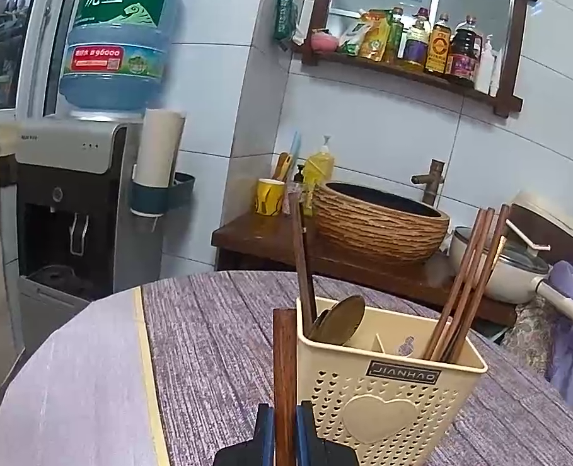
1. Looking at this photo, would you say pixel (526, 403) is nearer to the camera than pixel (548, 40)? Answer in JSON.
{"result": true}
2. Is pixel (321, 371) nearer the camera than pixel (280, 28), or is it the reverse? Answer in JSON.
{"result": "pixel (321, 371)"}
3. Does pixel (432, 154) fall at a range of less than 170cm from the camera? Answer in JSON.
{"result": true}
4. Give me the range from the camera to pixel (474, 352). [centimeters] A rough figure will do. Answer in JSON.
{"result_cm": 26}
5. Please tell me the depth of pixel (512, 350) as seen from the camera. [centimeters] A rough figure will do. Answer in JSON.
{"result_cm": 83}
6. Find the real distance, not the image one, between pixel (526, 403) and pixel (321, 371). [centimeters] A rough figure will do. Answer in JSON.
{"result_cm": 43}
